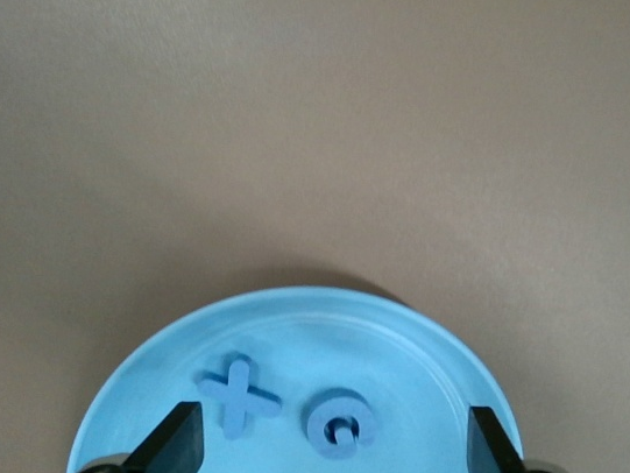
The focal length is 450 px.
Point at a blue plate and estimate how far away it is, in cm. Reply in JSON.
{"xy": [310, 341], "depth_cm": 20.3}
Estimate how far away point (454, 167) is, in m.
0.202
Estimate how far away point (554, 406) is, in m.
0.230
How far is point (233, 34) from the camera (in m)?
0.182
